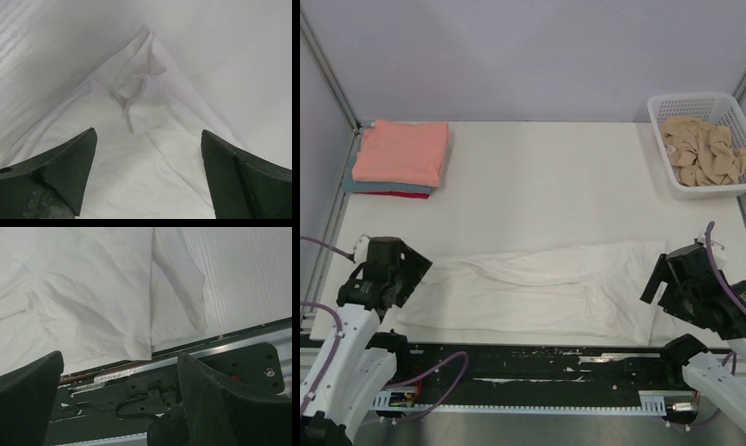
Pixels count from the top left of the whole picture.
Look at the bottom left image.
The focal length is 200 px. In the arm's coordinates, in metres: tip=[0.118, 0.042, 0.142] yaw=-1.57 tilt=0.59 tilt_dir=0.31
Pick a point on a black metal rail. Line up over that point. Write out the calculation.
Black metal rail: pixel (252, 360)
Spot straight below the gripper: (141, 314)
Error right in the picture ≈ 0.142 m
Error up in the picture ≈ -0.053 m
Picture right, in the arm's axes = (cos(yaw), sin(yaw)) = (cos(-1.57), sin(-1.57)) = (0.001, -1.000)
Picture up, in the arm's axes = (-sin(yaw), cos(yaw)) = (1.000, 0.001)
Move = error right × picture right + error up × picture up = 0.142 × (0.001, -1.000) + (-0.053) × (1.000, 0.001) = (-0.053, -0.142) m
Target = tip + move = (0.118, 0.042) + (-0.053, -0.142) = (0.065, -0.100) m
Length of the move = √((-0.053)² + (-0.142)²) = 0.152 m
Already lined up (within 0.02 m)? 0.152 ≥ 0.02, so no
